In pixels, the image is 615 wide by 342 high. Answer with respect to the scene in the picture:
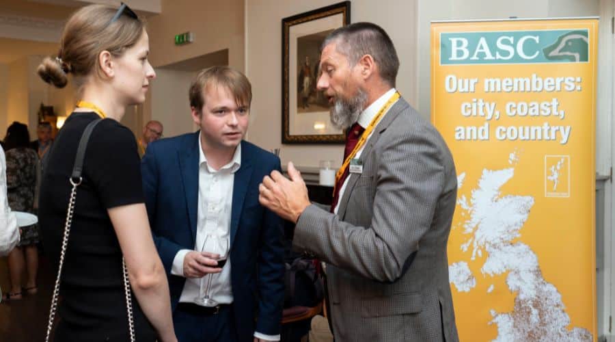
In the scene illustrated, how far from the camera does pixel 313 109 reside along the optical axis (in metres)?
4.80

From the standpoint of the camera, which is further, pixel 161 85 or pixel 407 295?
pixel 161 85

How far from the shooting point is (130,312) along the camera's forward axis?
1205 mm

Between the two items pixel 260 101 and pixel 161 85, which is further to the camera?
pixel 161 85

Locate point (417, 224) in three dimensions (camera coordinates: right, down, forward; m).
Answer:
(0.27, 0.13, 1.31)

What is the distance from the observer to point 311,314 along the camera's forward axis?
2.75m

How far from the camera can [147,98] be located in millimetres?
8172

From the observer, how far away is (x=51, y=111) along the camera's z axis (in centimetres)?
1218

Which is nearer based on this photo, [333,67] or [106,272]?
[106,272]

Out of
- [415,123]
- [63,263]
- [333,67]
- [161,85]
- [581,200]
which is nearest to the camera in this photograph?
[63,263]

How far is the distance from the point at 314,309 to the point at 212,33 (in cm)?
475

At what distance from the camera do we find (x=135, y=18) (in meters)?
1.31

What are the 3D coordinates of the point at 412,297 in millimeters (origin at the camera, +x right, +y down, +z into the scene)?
(284, 341, 1428)

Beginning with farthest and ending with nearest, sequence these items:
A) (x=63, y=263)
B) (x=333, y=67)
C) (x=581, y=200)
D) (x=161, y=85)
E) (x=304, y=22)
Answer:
1. (x=161, y=85)
2. (x=304, y=22)
3. (x=581, y=200)
4. (x=333, y=67)
5. (x=63, y=263)

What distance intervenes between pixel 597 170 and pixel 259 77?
327 cm

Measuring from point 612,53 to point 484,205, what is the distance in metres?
1.56

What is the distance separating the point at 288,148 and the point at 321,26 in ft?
3.93

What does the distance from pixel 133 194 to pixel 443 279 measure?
900mm

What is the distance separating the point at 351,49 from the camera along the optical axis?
1.63m

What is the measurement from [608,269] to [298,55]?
10.2 feet

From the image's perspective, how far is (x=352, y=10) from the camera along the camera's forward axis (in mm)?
4379

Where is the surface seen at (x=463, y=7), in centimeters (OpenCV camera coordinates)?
(116, -122, 393)

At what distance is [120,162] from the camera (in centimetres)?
114
